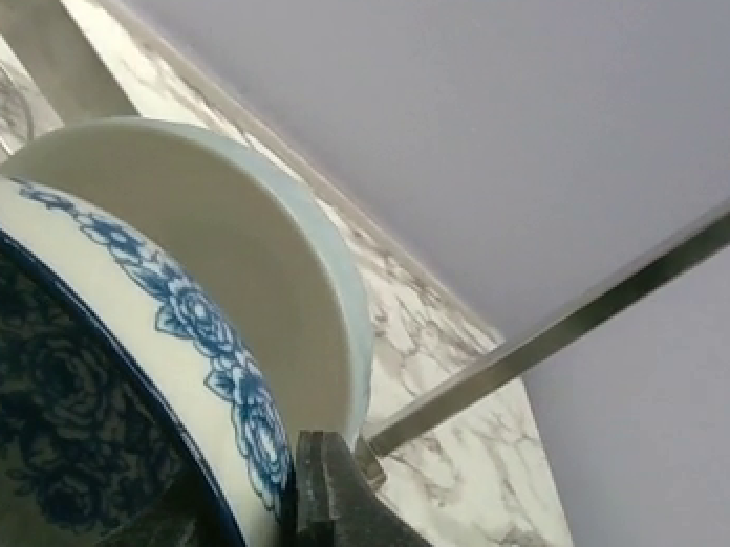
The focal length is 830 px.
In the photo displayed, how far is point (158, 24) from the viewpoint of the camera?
22.23 inches

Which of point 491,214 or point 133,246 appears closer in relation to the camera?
point 133,246

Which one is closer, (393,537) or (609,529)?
(393,537)

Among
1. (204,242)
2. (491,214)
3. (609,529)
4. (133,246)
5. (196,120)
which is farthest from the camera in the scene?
(491,214)

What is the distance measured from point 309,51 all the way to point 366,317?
42.9 centimetres

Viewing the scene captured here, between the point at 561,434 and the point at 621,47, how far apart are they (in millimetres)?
332

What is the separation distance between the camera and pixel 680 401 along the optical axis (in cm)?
69.1

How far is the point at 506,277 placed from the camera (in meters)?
0.761

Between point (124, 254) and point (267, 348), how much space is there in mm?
83

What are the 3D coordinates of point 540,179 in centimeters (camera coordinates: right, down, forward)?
(14.2, -7.6, 69.4)

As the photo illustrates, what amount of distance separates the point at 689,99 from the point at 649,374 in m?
0.229

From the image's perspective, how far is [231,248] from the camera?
19.4cm

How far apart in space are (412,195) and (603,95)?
16.3cm

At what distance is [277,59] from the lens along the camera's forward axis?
59.7cm

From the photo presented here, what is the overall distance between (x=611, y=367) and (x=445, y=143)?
0.263 metres

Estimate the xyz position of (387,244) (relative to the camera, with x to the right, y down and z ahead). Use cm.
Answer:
(1.7, -2.3, 67.6)

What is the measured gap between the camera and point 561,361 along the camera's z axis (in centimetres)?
79.6

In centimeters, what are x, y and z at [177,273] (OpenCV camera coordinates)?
(-2.8, 0.0, 12.2)

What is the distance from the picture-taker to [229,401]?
0.365ft

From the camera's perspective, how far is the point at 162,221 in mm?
197

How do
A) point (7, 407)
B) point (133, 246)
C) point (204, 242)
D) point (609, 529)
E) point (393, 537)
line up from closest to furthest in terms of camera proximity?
1. point (393, 537)
2. point (133, 246)
3. point (7, 407)
4. point (204, 242)
5. point (609, 529)

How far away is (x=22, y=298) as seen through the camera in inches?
5.94

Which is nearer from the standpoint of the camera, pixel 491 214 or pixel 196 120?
pixel 196 120
